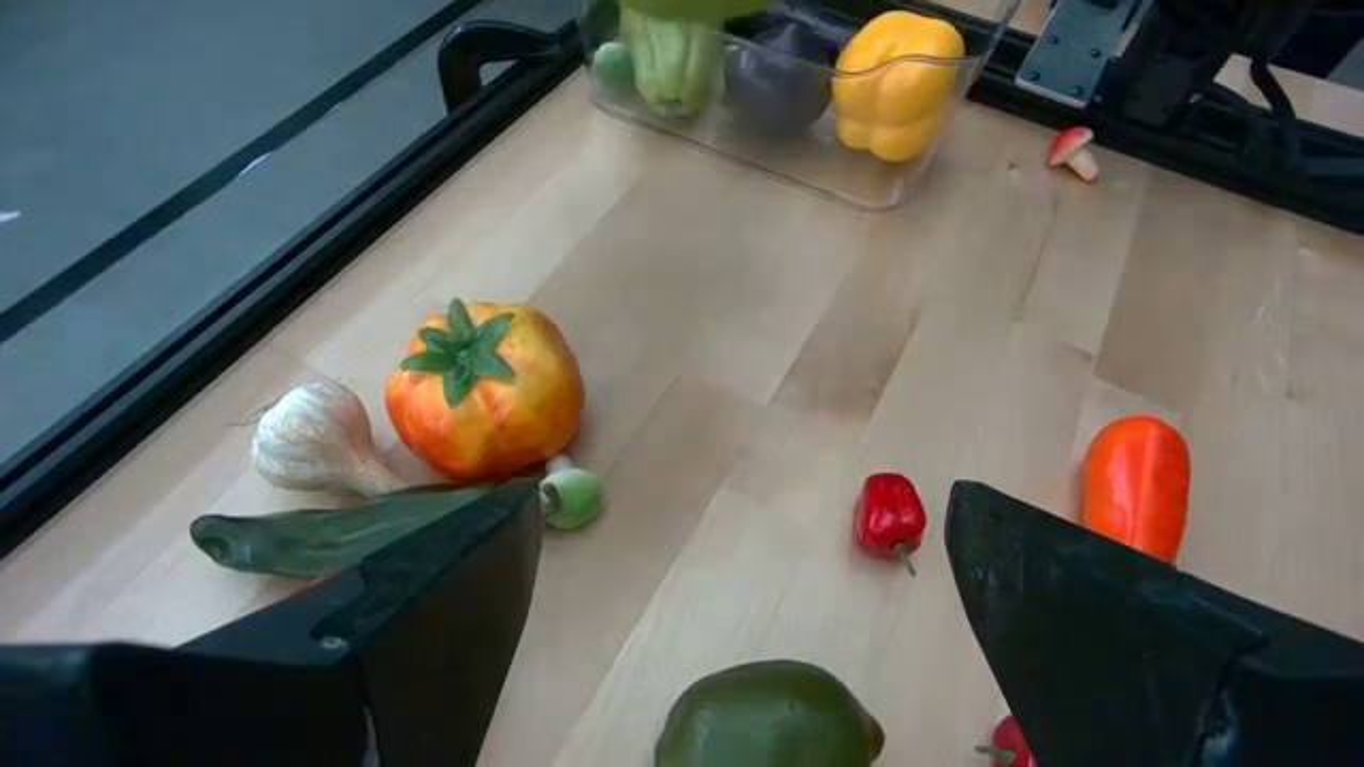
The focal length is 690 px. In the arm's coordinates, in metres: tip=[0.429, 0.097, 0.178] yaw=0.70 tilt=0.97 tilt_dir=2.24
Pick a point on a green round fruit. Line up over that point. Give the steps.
Green round fruit: at (772, 716)
Going straight down, the gripper lands at: (702, 704)
Error right in the image ≈ 0.022 m
Error up in the image ≈ -0.004 m
Image right, in the arm's axes = (cos(yaw), sin(yaw)) = (cos(0.70), sin(0.70)) = (0.765, 0.644)
Image up, in the arm's axes = (-sin(yaw), cos(yaw)) = (-0.644, 0.765)
Move = error right * image right + error up * image up = 0.022 * (0.765, 0.644) + (-0.004) * (-0.644, 0.765) = (0.019, 0.011) m
New position = tip + move = (0.429, 0.097) + (0.019, 0.011) = (0.448, 0.108) m
Length of the move = sqrt(0.019^2 + 0.011^2) = 0.022 m
Already lined up (within 0.02 m)? 0.022 >= 0.02, so no
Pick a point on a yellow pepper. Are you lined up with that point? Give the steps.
Yellow pepper: at (896, 54)
Going straight down, the gripper lands at: (702, 704)
Error right in the image ≈ 0.115 m
Error up in the image ≈ 0.343 m
Image right, in the arm's axes = (cos(yaw), sin(yaw)) = (cos(0.70), sin(0.70)) = (0.765, 0.644)
Image up, in the arm's axes = (-sin(yaw), cos(yaw)) = (-0.644, 0.765)
Move = error right * image right + error up * image up = 0.115 * (0.765, 0.644) + 0.343 * (-0.644, 0.765) = (-0.133, 0.336) m
New position = tip + move = (0.429, 0.097) + (-0.133, 0.336) = (0.296, 0.433) m
Length of the move = sqrt((-0.133)^2 + 0.336^2) = 0.361 m
Lined up (within 0.02 m)? 0.361 >= 0.02, so no
